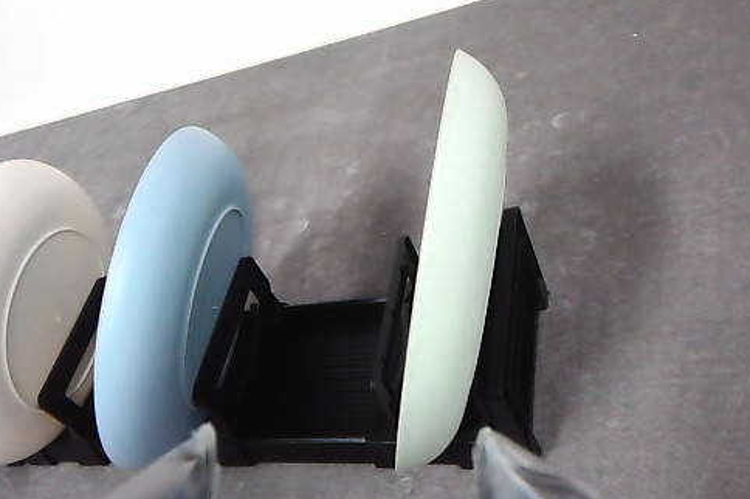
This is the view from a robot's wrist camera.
Straight-line range from the fingertips to the light blue plate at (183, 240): 9 inches.
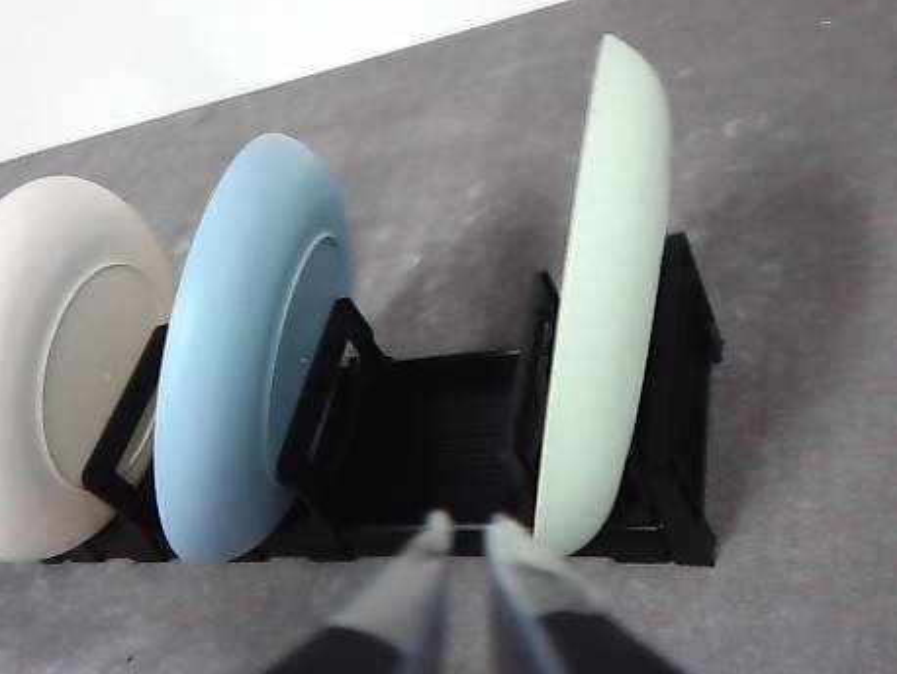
Straight-line range from the fingertips to the light blue plate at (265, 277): 9 inches.
